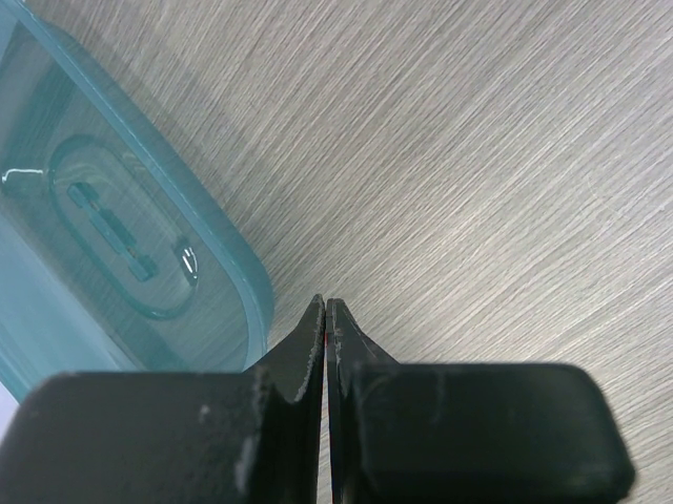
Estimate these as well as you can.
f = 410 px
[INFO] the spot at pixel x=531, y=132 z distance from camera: 24.4 cm.
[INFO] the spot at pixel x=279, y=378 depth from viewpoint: 7.9 cm.
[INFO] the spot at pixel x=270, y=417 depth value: 3.9 cm.
